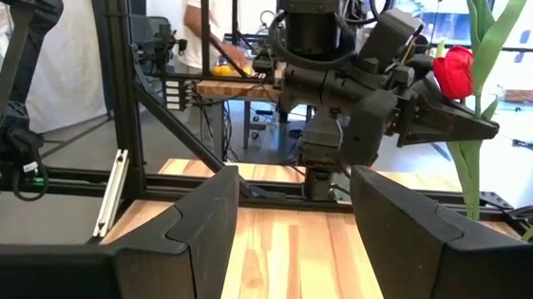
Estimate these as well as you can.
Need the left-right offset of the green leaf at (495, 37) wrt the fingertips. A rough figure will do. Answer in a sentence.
The lateral move that lines the hand up with the green leaf at (495, 37) is 16cm right.

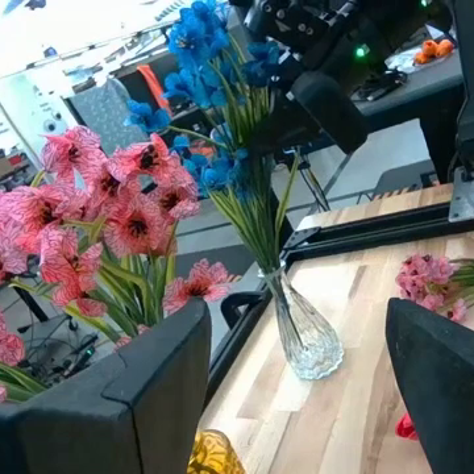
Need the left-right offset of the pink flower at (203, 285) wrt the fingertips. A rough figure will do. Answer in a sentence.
The lateral move that lines the hand up with the pink flower at (203, 285) is 4cm left.

